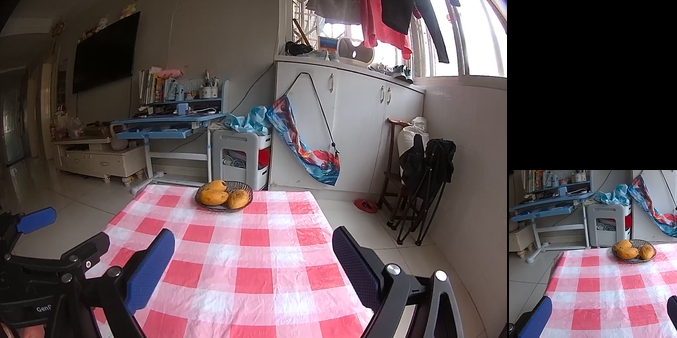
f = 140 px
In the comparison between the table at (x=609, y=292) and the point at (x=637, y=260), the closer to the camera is the table at (x=609, y=292).
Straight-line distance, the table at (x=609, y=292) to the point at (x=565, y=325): 0.131 m.
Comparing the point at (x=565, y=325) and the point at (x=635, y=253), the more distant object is the point at (x=635, y=253).
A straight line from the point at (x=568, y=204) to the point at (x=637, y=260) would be 0.800 m long.
